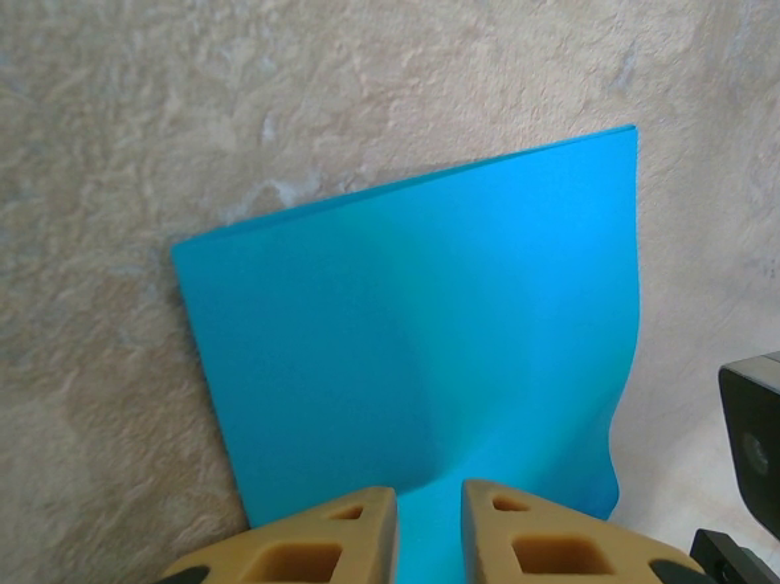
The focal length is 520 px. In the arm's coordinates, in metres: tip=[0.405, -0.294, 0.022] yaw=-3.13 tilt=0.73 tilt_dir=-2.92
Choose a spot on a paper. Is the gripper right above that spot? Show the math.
Paper: pixel (424, 318)
Spot straight below the gripper: (409, 492)
Gap right in the image ≈ 0.001 m
Gap up in the image ≈ 0.034 m
Image right, in the arm's axes = (cos(yaw), sin(yaw)) = (cos(-3.13), sin(-3.13)) = (-1.000, -0.012)
Image up, in the arm's axes = (-sin(yaw), cos(yaw)) = (0.012, -1.000)
Move = gap right × image right + gap up × image up = 0.001 × (-1.000, -0.012) + 0.034 × (0.012, -1.000) = (-0.001, -0.034) m
Goal = tip + move = (0.405, -0.294) + (-0.001, -0.034) = (0.404, -0.328) m
Distance to move = √((-0.001)² + (-0.034)²) = 0.034 m
Lined up (within 0.02 m)? 0.034 ≥ 0.02, so no
